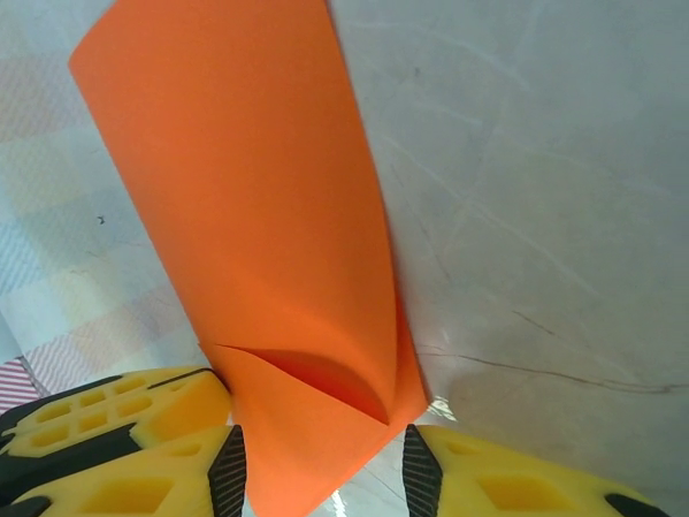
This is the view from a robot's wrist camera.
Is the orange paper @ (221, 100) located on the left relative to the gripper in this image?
yes
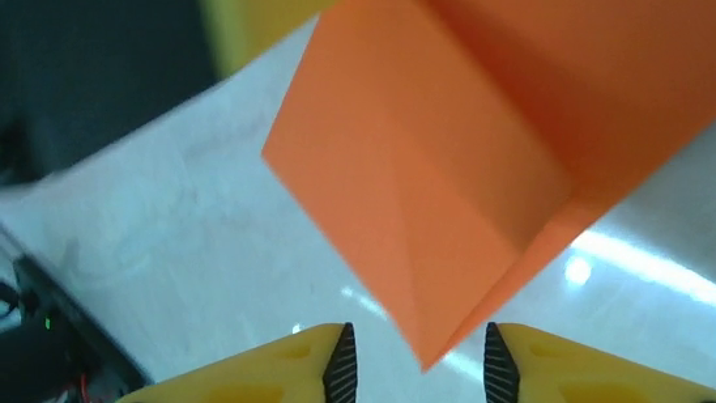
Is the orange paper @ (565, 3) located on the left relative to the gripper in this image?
no
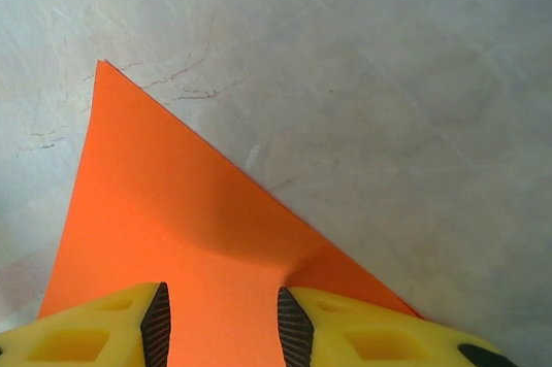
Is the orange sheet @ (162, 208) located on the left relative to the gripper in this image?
yes
